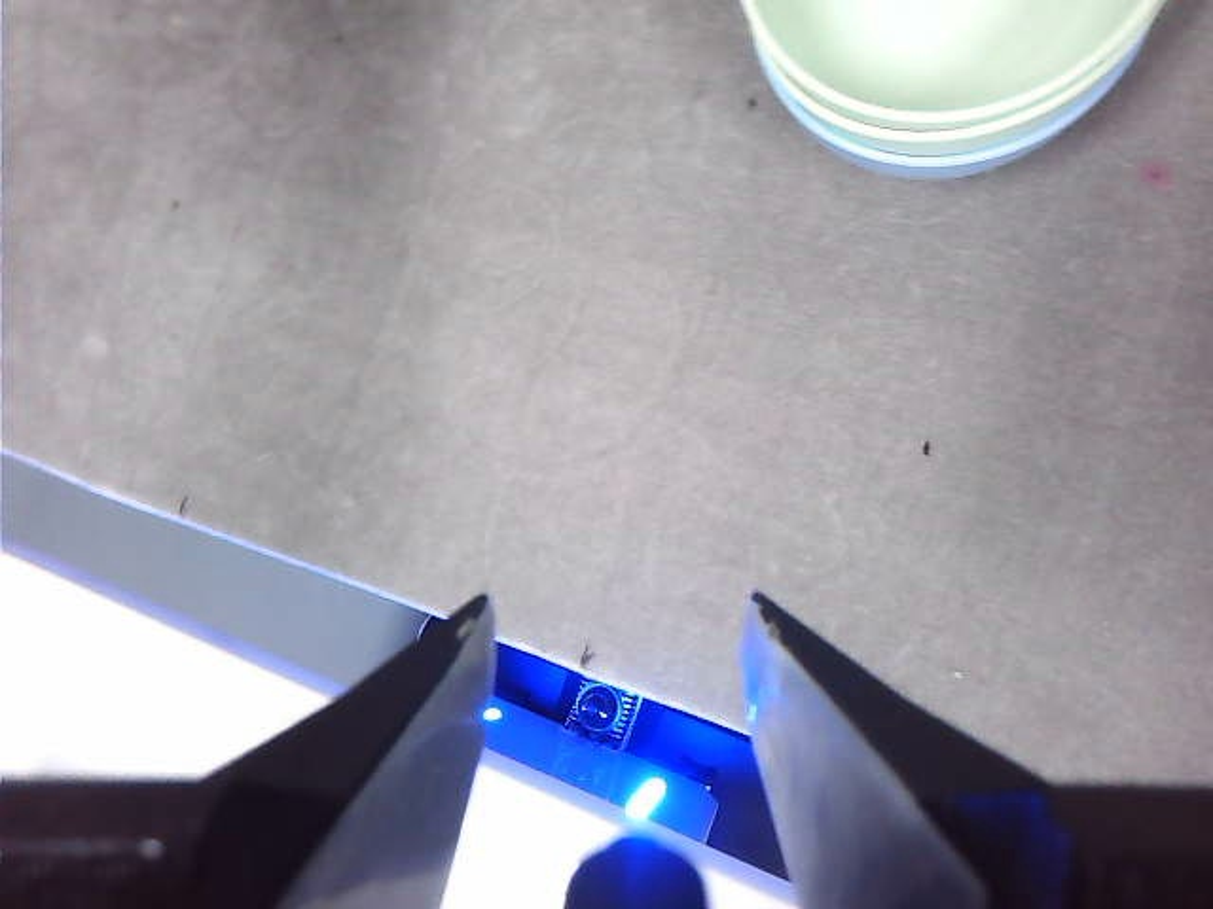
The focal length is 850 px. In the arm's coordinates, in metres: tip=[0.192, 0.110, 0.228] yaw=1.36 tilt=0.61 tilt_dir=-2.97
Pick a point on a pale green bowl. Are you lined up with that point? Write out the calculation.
Pale green bowl: at (903, 65)
Where the gripper would land if lowered vertically: (755, 619)
Offset right in the image ≈ 0.066 m
Offset up in the image ≈ 0.226 m
Image right, in the arm's axes = (cos(yaw), sin(yaw)) = (cos(1.36), sin(1.36)) = (0.209, 0.978)
Image up, in the arm's axes = (-sin(yaw), cos(yaw)) = (-0.978, 0.209)
Move = offset right × image right + offset up × image up = 0.066 × (0.209, 0.978) + 0.226 × (-0.978, 0.209) = (-0.207, 0.112) m
New position = tip + move = (0.192, 0.110) + (-0.207, 0.112) = (-0.015, 0.222) m
Length of the move = √((-0.207)² + 0.112²) = 0.235 m
Lined up (within 0.02 m)? 0.235 ≥ 0.02, so no
